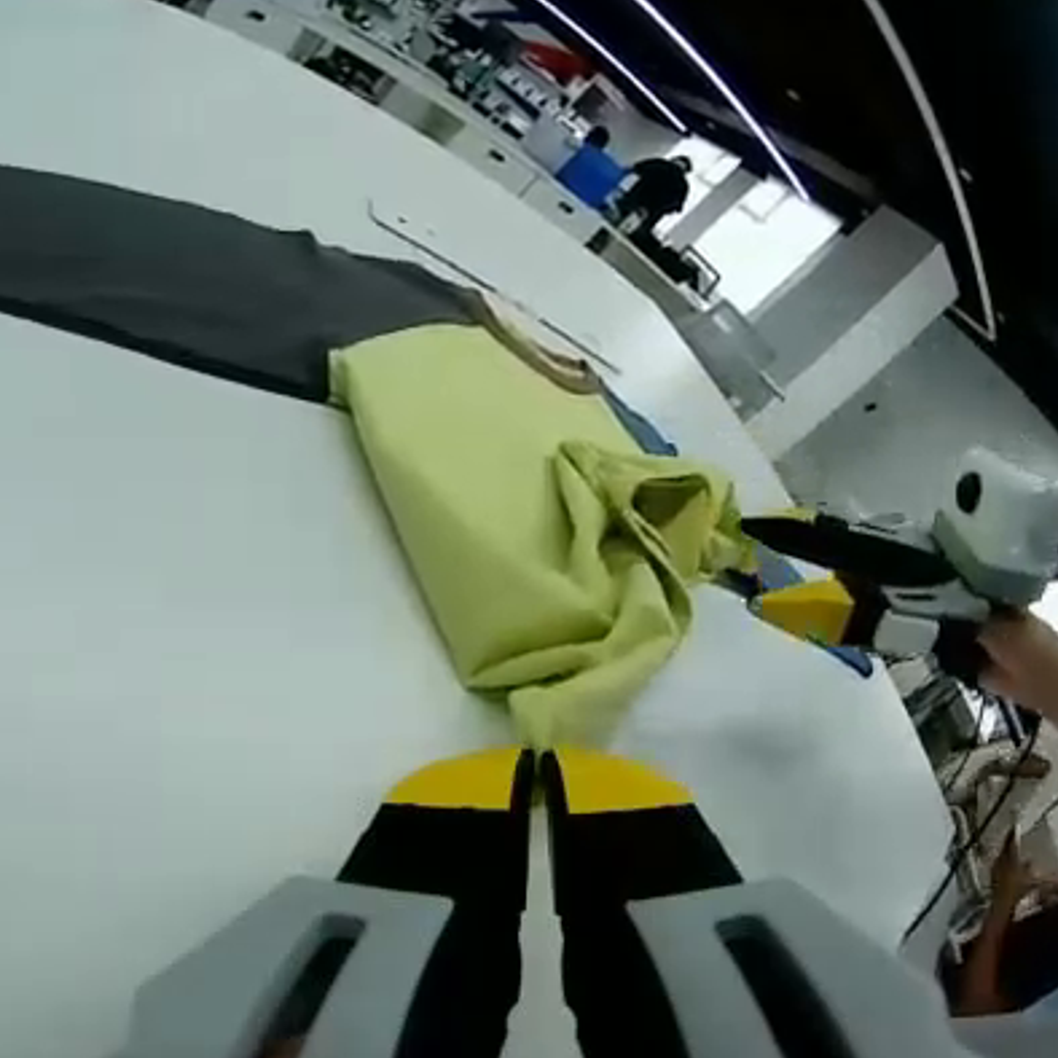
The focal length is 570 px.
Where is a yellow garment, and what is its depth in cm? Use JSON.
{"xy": [554, 543], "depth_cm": 22.3}
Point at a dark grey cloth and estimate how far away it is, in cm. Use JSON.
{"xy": [216, 294], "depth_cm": 19.8}
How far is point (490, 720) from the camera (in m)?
0.166
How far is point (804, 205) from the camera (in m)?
4.984
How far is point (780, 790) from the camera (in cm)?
25.5
